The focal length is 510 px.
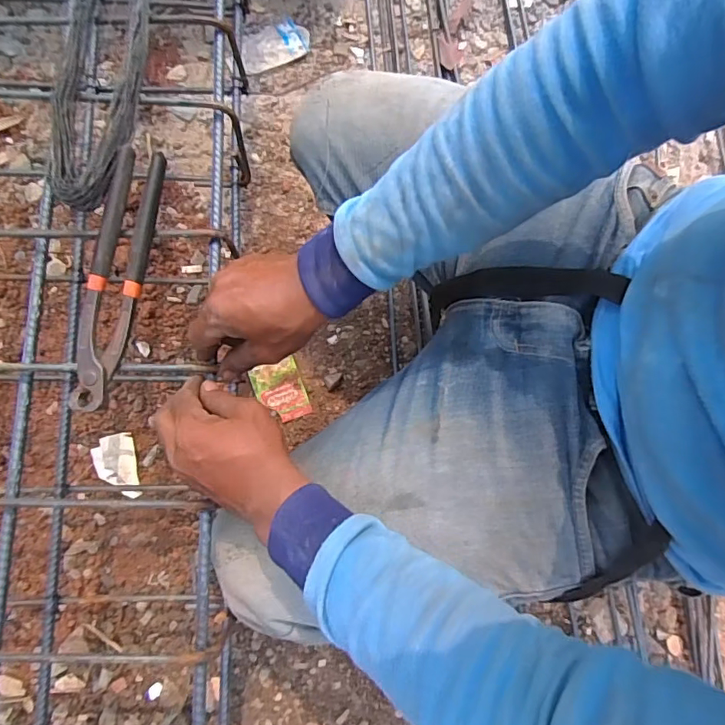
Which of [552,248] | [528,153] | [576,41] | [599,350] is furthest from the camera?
[552,248]

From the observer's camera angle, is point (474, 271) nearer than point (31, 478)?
Yes

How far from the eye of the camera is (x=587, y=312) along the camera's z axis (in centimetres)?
39.7

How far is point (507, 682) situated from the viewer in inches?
9.36

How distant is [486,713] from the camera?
230mm

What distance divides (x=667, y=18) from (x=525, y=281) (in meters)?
0.203

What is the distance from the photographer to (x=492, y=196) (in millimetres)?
303

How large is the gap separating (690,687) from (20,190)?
0.939m

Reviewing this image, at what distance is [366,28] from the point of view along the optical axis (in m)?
0.819

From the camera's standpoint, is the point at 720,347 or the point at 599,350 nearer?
the point at 720,347

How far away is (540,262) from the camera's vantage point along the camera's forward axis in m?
0.403

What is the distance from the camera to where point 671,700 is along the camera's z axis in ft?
0.647

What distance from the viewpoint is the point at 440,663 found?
0.834ft

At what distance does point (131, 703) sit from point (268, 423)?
18.35 inches

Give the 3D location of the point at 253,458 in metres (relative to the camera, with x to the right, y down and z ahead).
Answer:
(-0.078, 0.069, 0.364)

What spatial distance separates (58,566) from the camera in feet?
2.130

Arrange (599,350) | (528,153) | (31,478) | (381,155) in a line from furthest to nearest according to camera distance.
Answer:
(31,478)
(381,155)
(599,350)
(528,153)

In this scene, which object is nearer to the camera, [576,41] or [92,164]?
[576,41]

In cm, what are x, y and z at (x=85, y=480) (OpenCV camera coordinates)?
(-36.4, 15.5, 66.4)

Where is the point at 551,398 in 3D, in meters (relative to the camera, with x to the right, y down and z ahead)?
(0.140, 0.027, 0.373)

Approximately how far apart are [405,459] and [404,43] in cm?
72.2

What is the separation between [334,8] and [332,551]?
86.6cm

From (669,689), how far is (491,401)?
21.1 cm
